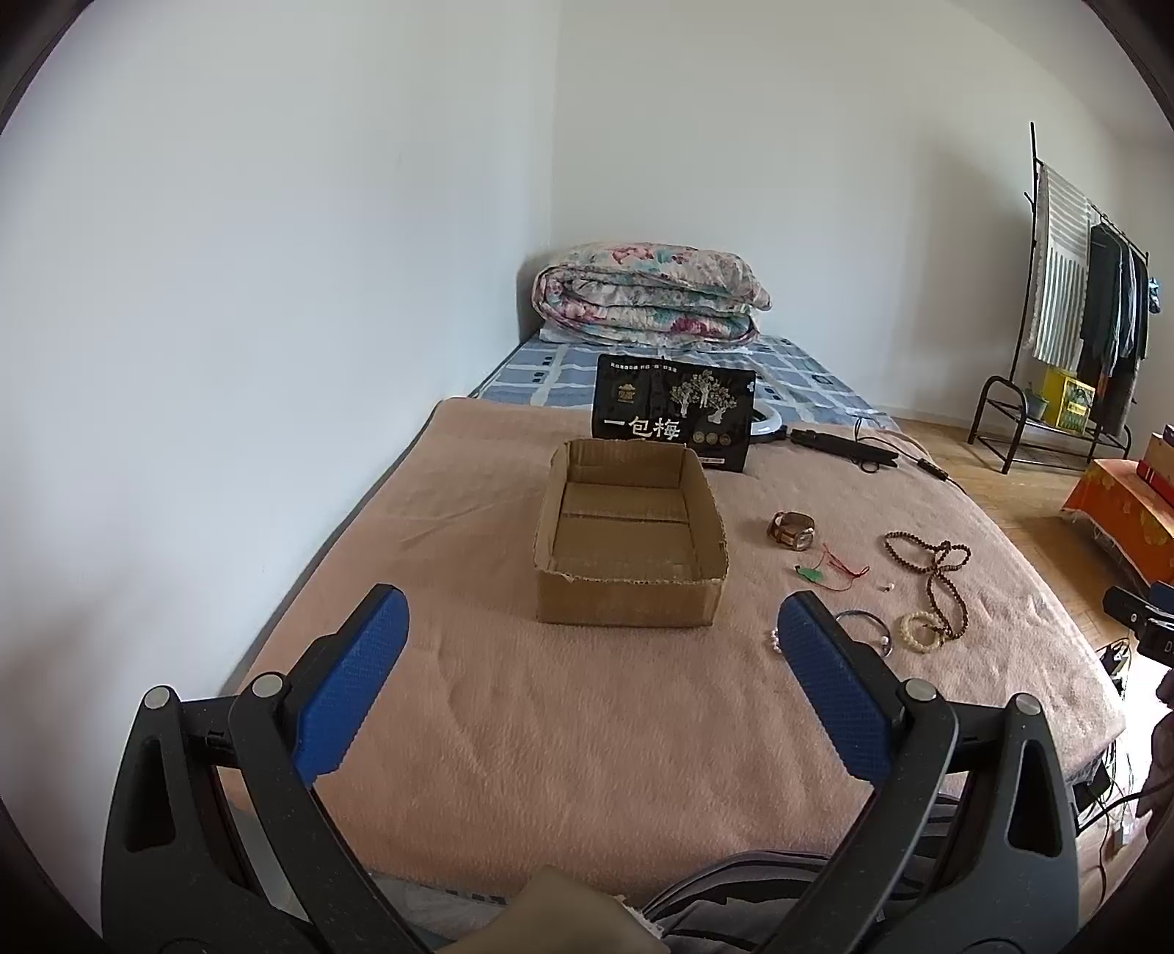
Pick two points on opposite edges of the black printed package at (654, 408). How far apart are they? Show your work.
True size ≈ 23.8 cm
Edges: (592, 399), (751, 422)
Size in pixels = √((751 − 592)² + (422 − 399)²) = 161 px
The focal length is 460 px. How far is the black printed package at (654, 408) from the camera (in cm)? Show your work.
Depth = focal length × true size ÷ size in pixels = 460 × 23.8 ÷ 161 = 68.0 cm
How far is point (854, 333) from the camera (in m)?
1.739
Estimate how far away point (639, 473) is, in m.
0.598
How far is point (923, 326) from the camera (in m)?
1.662
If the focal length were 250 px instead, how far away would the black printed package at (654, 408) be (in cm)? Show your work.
Depth = focal length × true size ÷ size in pixels = 250 × 23.8 ÷ 161 = 37.0 cm
